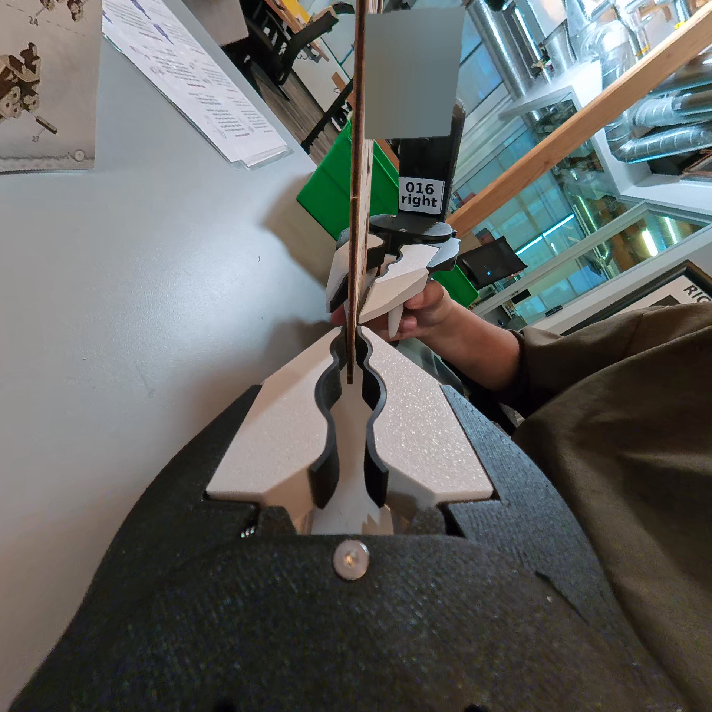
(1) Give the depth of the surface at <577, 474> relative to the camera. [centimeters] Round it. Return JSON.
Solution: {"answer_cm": 29}
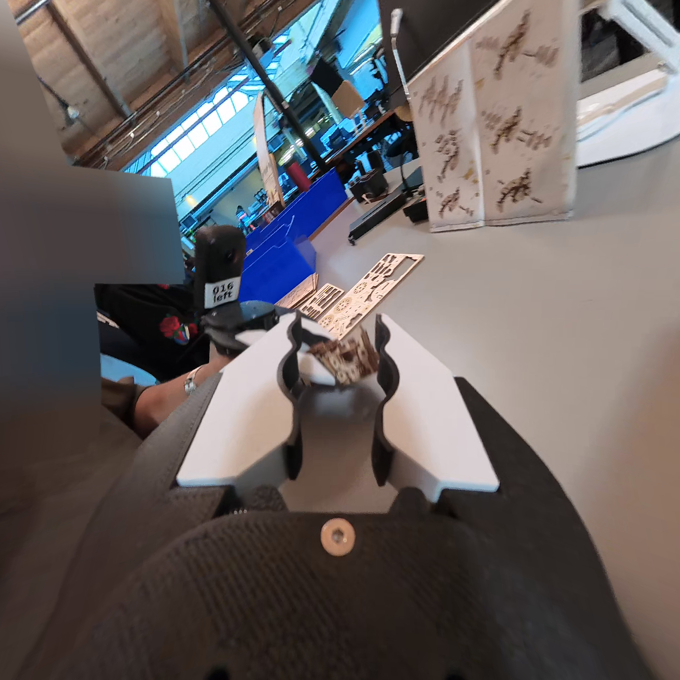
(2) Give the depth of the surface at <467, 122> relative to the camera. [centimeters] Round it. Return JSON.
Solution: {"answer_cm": 29}
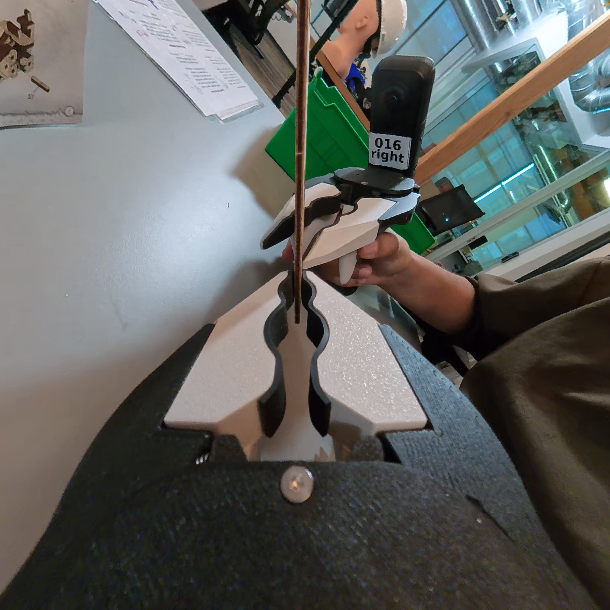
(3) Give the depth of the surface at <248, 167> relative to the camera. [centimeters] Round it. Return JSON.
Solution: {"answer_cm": 30}
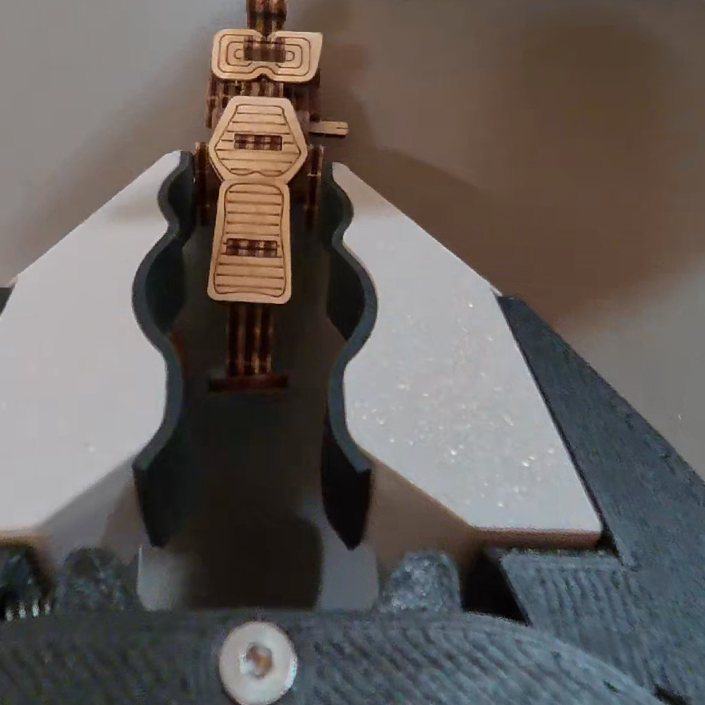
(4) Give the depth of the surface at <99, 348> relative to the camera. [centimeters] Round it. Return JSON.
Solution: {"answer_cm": 8}
